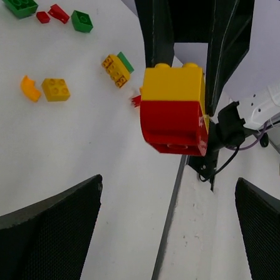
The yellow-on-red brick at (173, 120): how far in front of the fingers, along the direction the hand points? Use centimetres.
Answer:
Roughly 1.2 centimetres ahead of the tips.
